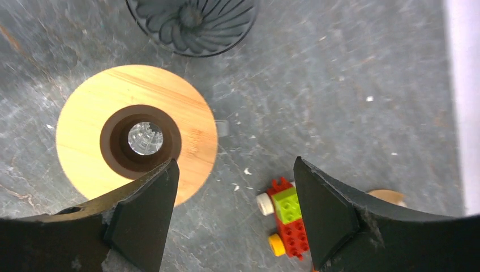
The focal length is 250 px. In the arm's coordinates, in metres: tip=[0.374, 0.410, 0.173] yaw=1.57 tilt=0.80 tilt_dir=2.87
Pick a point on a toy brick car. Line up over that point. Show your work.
Toy brick car: pixel (277, 201)
Going straight down, the gripper lands at: (218, 148)
Gap right in the image ≈ 0.079 m
Gap up in the image ≈ -0.075 m
Image right, in the arm's axes = (cos(yaw), sin(yaw)) = (cos(1.57), sin(1.57)) = (0.001, 1.000)
Image up, in the arm's axes = (-sin(yaw), cos(yaw)) = (-1.000, 0.001)
Move = gap right × image right + gap up × image up = 0.079 × (0.001, 1.000) + (-0.075) × (-1.000, 0.001) = (0.075, 0.079) m
New position = tip + move = (0.374, 0.410) + (0.075, 0.079) = (0.449, 0.489) m
Distance to move = √(0.075² + 0.079²) = 0.109 m
Lined up to begin with (within 0.02 m)? 0.109 ≥ 0.02, so no
